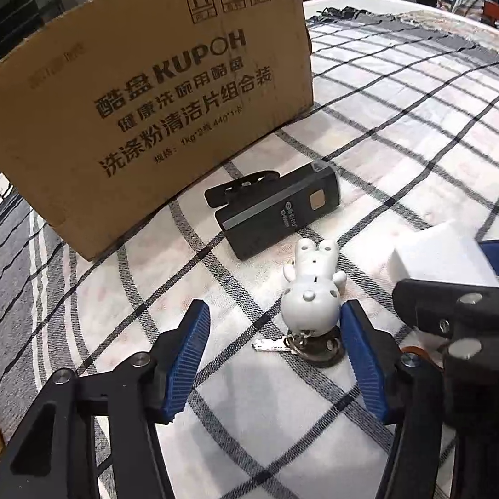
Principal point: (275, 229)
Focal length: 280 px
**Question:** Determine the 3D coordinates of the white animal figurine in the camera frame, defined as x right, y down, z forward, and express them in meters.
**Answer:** (0.015, 0.026, 0.109)

